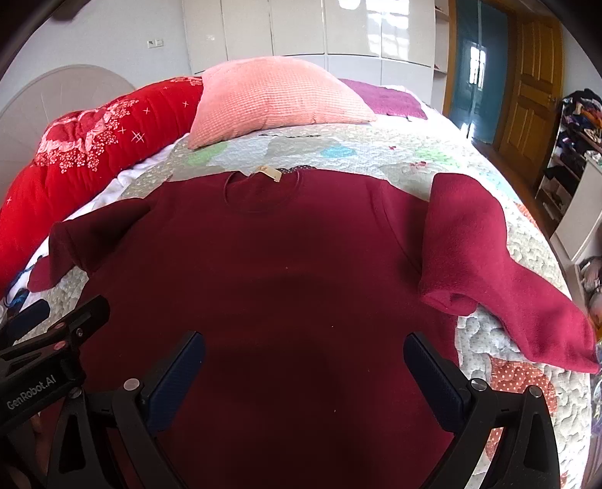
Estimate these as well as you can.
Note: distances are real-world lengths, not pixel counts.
(1) Quick check: how far is the point at column 140, row 292 from the point at column 234, row 357? Reply in plain English.
Solution: About 11.6 cm apart.
(2) Depth estimate for the point at column 385, row 384, please. Reply in plain English.
Solution: Its depth is about 11.9 cm.
(3) What's the distance to the point at column 137, row 179 from the camera position? Reply in plain English.
Solution: Maybe 38.4 cm.
(4) What distance is the point at column 343, row 135 from the camera at? Reply in plain English.
Solution: Close to 42.8 cm.
